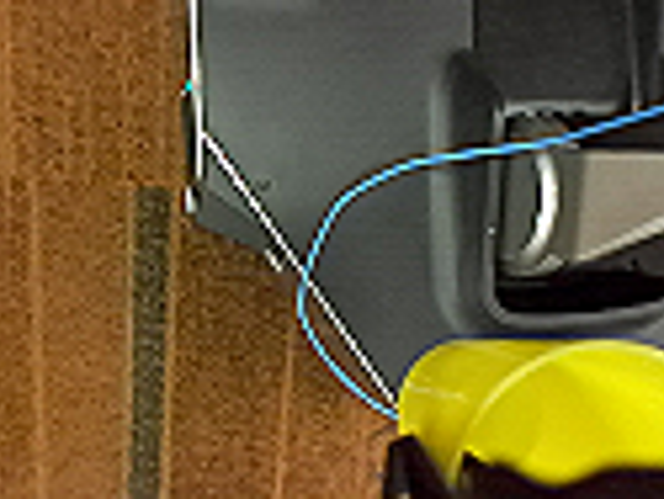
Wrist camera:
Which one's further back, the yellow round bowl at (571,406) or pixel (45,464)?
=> pixel (45,464)
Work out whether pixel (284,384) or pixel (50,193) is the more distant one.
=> pixel (284,384)
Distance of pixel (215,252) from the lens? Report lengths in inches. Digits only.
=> 27
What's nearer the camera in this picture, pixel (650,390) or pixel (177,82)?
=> pixel (650,390)
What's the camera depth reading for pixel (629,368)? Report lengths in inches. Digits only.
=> 6
